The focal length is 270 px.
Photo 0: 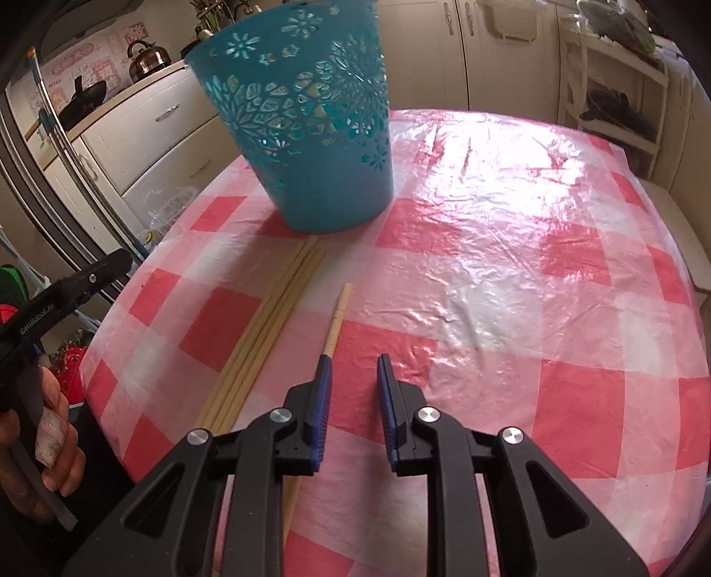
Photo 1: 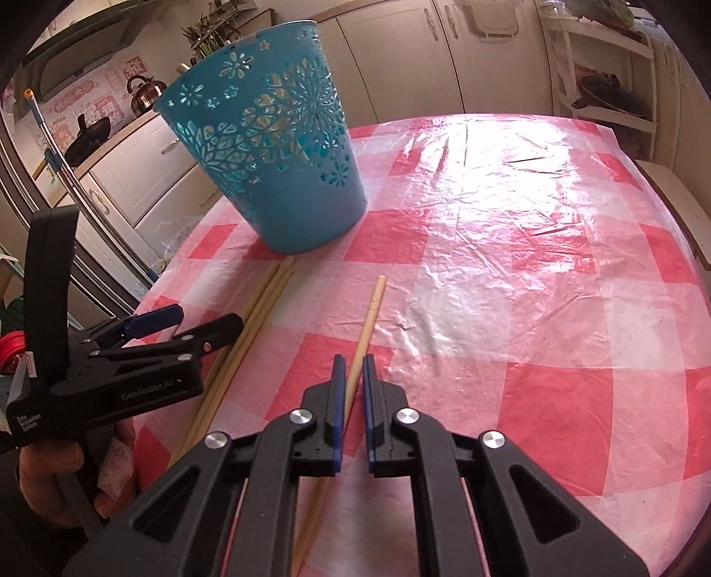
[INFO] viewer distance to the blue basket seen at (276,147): 13.9 centimetres
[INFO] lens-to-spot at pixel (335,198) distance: 18.5 centimetres
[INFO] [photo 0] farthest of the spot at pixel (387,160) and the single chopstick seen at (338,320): the spot at pixel (387,160)
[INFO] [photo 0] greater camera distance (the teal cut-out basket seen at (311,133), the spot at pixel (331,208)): the spot at pixel (331,208)
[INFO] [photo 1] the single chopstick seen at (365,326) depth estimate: 14.8 centimetres
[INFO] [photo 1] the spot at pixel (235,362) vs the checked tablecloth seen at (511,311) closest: the checked tablecloth seen at (511,311)
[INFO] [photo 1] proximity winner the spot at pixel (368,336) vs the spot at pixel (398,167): the spot at pixel (368,336)
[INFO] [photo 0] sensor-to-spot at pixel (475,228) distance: 17.0 centimetres
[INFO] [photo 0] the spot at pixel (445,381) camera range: 11.8 centimetres
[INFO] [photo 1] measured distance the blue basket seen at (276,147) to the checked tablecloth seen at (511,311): 15.8 centimetres
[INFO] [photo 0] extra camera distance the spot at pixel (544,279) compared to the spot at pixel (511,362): 2.0 centimetres
